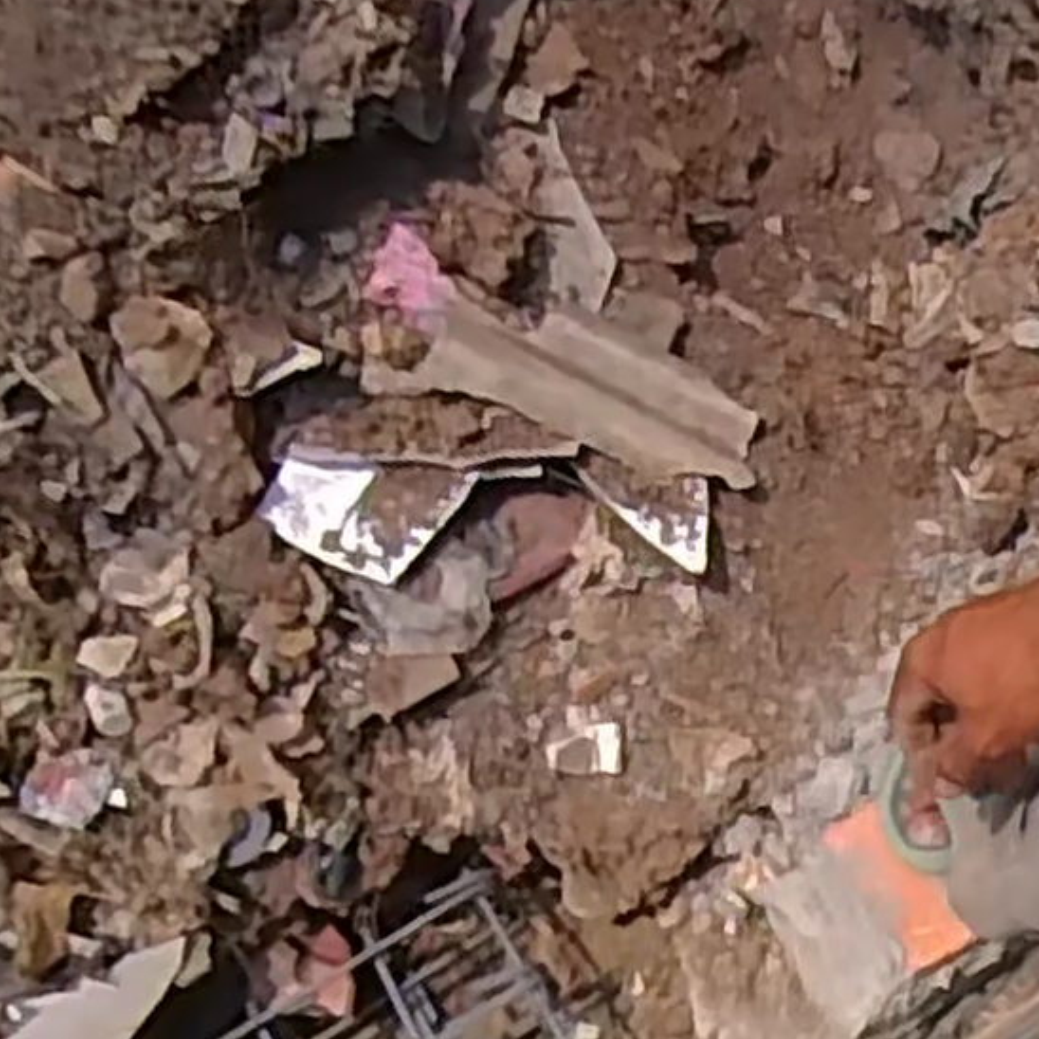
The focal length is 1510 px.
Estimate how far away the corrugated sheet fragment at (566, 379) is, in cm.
144.8
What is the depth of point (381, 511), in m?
1.411
